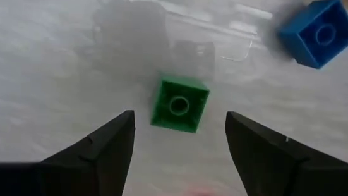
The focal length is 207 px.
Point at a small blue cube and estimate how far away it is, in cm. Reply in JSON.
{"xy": [319, 24], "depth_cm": 13.0}
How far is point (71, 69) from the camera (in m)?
0.147
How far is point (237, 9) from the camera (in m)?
0.145
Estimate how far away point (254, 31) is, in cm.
15.0
